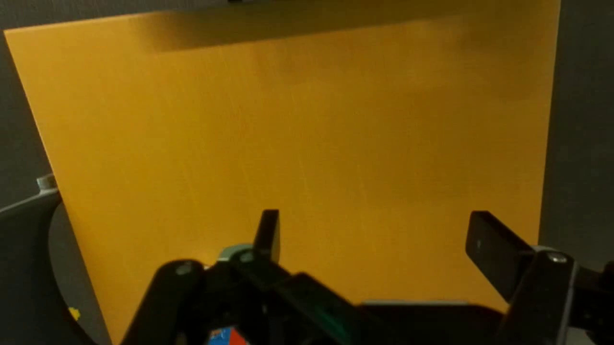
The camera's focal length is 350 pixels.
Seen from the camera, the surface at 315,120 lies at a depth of 63.5 centimeters.
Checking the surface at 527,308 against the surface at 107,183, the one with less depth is the surface at 527,308.
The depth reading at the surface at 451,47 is 60.7 centimeters.
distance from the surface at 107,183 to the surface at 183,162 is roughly 14.4 centimeters
